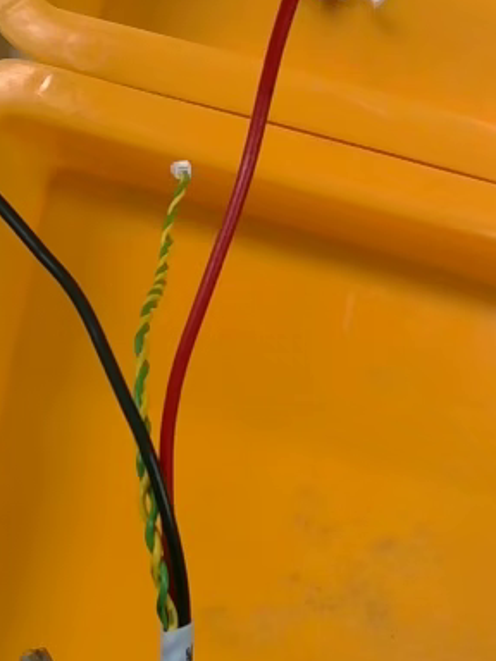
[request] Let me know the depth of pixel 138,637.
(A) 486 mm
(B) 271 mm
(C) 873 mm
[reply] B
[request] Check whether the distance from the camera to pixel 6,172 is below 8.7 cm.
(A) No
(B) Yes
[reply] A
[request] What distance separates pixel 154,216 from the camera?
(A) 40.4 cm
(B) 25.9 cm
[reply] B
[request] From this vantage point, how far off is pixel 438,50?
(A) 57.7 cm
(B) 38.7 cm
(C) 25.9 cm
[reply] C
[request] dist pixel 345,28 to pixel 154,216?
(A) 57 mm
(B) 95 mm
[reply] B
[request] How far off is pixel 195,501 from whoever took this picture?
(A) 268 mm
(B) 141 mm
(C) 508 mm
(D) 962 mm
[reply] A
